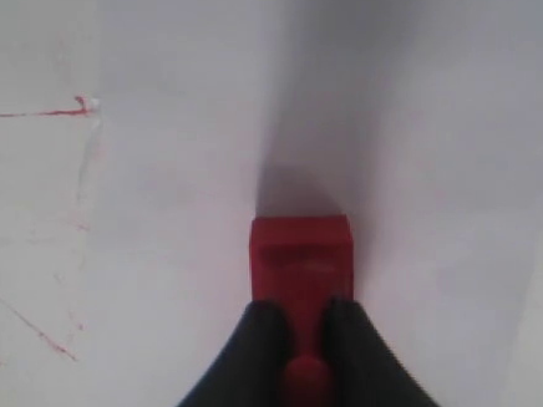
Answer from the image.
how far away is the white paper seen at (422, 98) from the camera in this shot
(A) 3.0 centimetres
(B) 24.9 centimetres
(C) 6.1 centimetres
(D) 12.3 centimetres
(D) 12.3 centimetres
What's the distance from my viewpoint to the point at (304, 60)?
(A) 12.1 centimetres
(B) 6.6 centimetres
(A) 12.1 centimetres
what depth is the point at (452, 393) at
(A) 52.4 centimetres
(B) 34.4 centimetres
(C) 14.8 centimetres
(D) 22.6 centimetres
(C) 14.8 centimetres
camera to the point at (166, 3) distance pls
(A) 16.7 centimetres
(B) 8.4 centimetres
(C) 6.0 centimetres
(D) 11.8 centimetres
(D) 11.8 centimetres
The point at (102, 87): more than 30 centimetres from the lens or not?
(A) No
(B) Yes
(A) No
